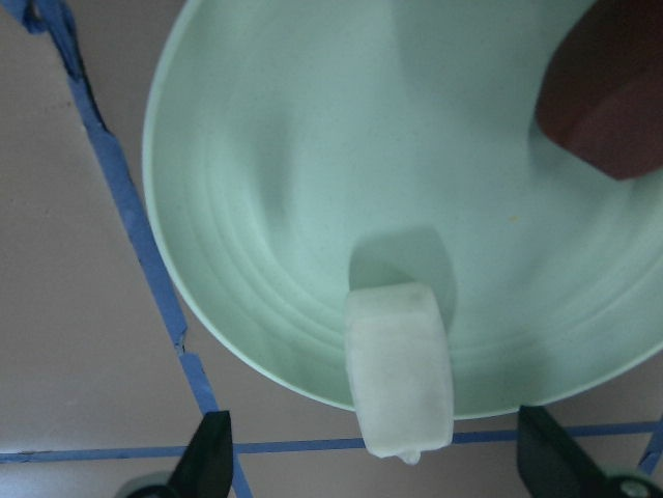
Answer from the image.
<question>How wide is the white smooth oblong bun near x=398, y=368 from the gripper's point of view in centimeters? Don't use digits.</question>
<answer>four centimetres</answer>
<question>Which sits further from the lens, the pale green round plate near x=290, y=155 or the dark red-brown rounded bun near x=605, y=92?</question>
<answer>the pale green round plate</answer>
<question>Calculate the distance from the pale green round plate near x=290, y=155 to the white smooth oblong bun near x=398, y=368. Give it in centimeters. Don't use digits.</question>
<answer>eight centimetres</answer>
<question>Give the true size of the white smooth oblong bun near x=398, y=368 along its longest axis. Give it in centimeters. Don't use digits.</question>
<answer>seven centimetres</answer>
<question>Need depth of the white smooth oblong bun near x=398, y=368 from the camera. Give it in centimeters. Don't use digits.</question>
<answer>seventeen centimetres</answer>
